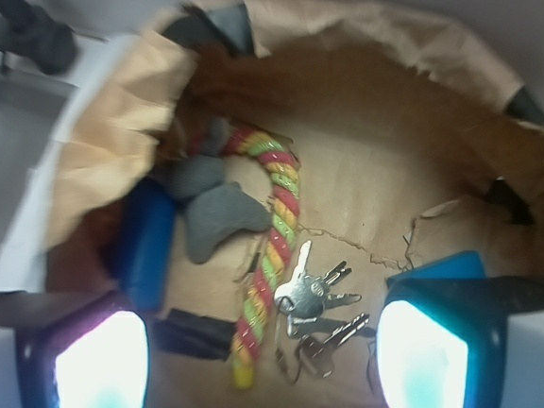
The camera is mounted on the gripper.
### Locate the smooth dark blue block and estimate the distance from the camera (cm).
(144,244), 18.3 centimetres

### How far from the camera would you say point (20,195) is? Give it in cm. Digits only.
28.8

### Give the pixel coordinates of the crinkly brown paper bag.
(110,130)

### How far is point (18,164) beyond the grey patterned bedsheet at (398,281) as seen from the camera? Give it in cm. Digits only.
Grey patterned bedsheet not visible.

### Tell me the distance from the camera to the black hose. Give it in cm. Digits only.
No black hose visible.

